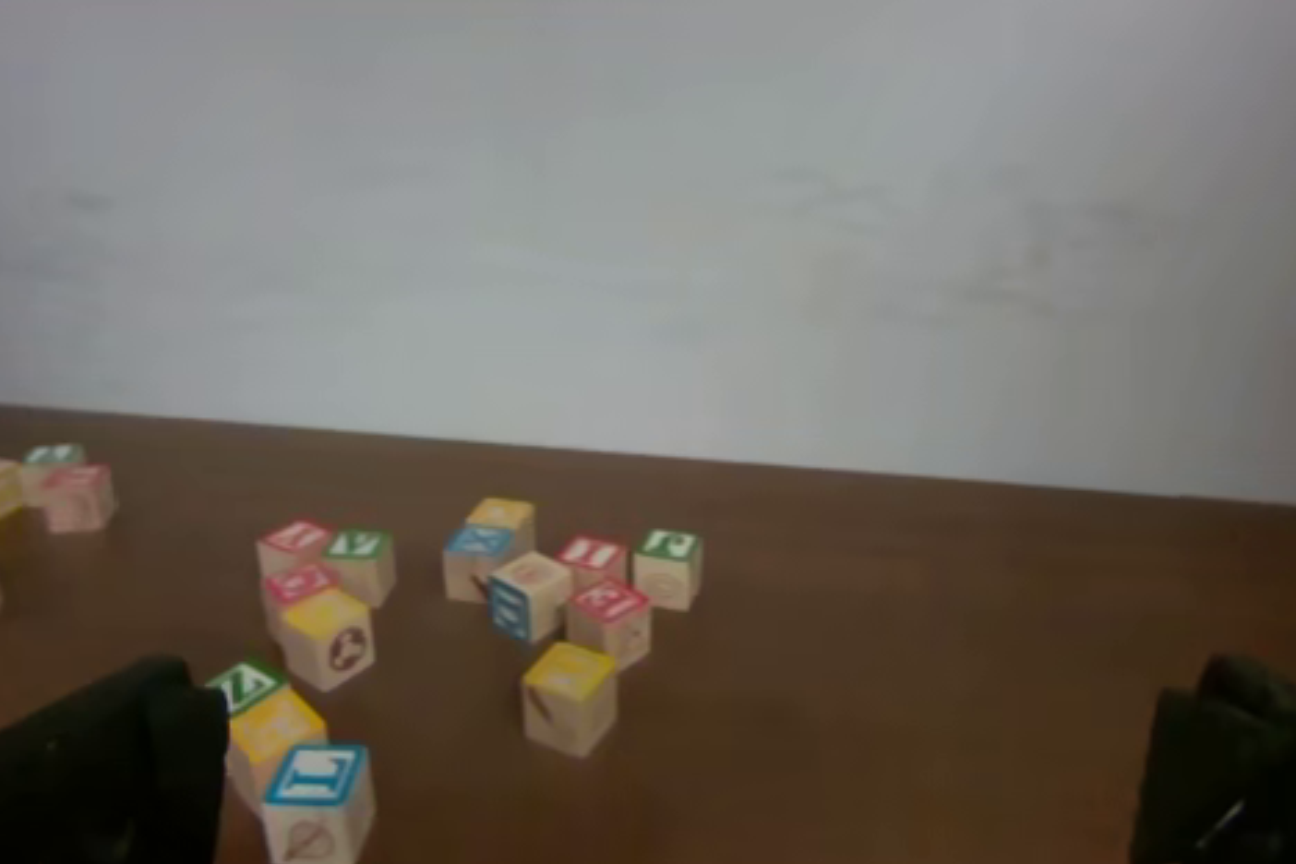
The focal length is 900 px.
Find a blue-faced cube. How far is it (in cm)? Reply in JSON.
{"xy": [319, 812], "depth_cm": 31.3}
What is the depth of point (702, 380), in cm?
63.8
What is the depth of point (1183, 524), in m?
0.569
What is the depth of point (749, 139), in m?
0.576
